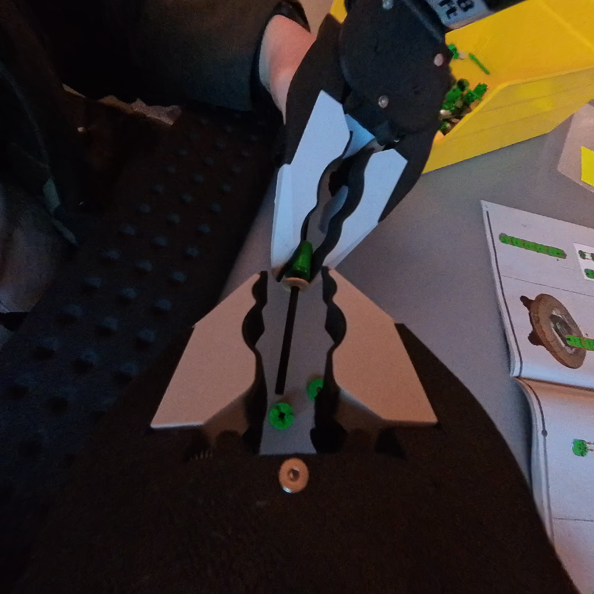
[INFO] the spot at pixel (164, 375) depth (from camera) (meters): 0.076
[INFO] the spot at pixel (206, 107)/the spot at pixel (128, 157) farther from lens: spot at pixel (128, 157)
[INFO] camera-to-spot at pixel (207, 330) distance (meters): 0.093
